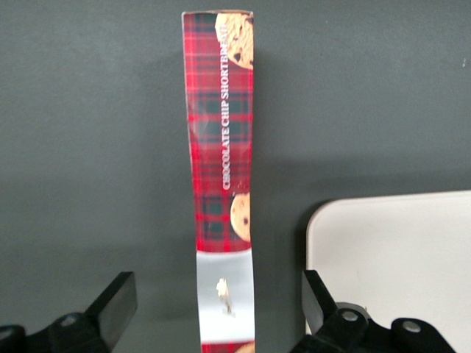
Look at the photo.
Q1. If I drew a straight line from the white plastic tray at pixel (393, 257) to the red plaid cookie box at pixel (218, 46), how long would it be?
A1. Roughly 0.264 m.

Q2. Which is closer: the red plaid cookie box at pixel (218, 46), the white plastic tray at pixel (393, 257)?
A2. The red plaid cookie box.

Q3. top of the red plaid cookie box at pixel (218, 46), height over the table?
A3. Roughly 0.088 m.

